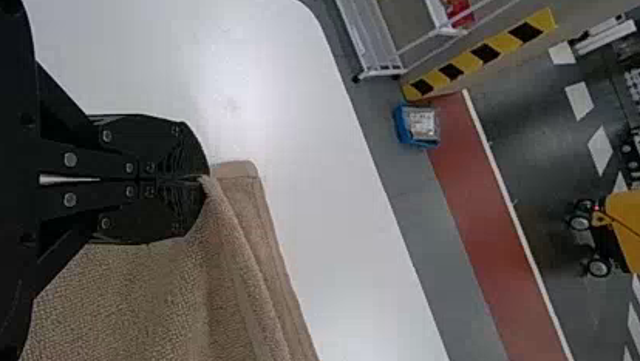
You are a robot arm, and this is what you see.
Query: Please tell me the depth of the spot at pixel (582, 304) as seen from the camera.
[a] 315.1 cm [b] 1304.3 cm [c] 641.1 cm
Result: [a]
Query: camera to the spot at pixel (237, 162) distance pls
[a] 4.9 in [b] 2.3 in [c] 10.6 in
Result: [c]
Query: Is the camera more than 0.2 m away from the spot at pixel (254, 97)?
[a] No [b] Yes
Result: [b]
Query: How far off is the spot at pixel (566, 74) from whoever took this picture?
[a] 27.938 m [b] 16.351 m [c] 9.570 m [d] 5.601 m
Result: [d]
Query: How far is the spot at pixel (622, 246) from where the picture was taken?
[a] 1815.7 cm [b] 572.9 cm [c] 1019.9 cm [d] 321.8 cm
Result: [d]
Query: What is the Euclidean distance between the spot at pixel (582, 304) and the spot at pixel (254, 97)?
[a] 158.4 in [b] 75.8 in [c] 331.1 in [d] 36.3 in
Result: [a]
